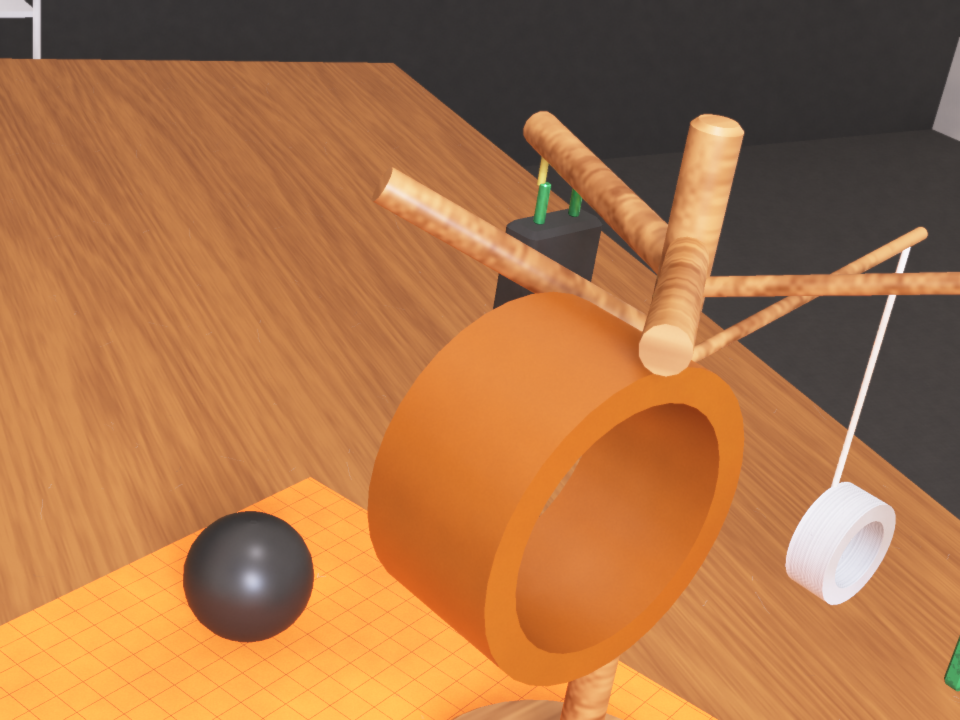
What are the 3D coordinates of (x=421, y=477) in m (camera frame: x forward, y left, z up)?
(0.361, 0.015, -0.030)

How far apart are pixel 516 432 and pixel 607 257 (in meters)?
0.750

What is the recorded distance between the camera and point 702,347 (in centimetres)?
47.0

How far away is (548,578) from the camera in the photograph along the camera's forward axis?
41.7 centimetres

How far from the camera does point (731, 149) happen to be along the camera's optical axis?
42.0 cm

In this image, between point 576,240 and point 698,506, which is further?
point 576,240

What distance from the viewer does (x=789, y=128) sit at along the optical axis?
384.8 cm

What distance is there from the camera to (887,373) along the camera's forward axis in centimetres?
264.2

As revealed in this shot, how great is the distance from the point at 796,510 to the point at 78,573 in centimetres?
38.8

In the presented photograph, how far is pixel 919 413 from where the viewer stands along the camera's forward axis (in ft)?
8.244

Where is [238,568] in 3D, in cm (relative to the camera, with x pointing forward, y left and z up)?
(59.5, 10.1, -8.7)

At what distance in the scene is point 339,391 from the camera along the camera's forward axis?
2.757ft

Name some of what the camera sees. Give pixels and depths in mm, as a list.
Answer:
- ball [248,576]: 594 mm

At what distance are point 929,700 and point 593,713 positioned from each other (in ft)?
0.730

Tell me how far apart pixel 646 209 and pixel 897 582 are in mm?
365

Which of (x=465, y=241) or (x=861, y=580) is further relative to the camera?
(x=861, y=580)

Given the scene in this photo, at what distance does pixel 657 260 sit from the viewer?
44.7cm

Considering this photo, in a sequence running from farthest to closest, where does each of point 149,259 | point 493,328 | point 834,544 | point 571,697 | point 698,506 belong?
point 149,259
point 834,544
point 571,697
point 698,506
point 493,328
